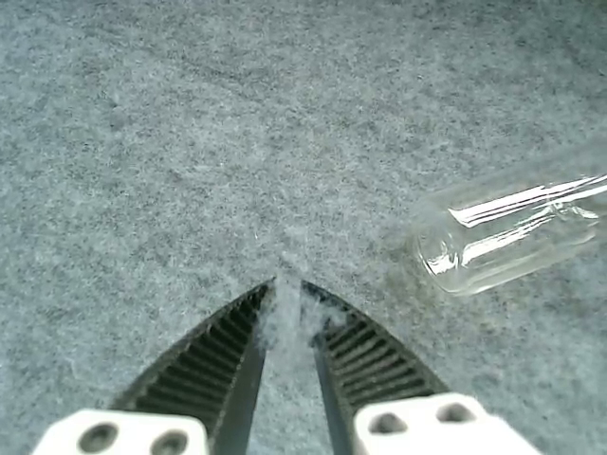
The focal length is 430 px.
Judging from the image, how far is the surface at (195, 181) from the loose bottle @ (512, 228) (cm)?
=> approx. 14.5cm
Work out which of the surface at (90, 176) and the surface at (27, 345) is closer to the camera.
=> the surface at (27, 345)
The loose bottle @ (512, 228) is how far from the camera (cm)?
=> approx. 19.2cm
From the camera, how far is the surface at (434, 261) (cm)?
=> approx. 18.5cm
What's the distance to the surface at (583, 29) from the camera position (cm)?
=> approx. 23.8cm
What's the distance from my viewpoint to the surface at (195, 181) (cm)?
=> approx. 19.7cm
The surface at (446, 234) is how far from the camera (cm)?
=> approx. 19.0cm
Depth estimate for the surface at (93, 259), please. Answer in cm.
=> approx. 18.3cm
